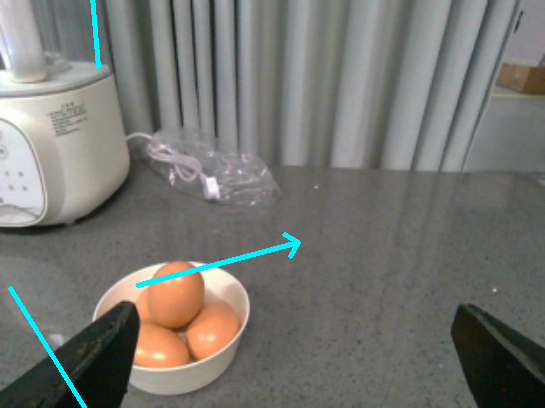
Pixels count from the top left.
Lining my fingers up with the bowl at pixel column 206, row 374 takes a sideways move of 4.3 centimeters left.
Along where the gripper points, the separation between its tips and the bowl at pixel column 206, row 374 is 11.0 centimeters.
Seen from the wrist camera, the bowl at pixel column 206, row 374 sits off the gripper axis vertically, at 15.8 centimeters down.
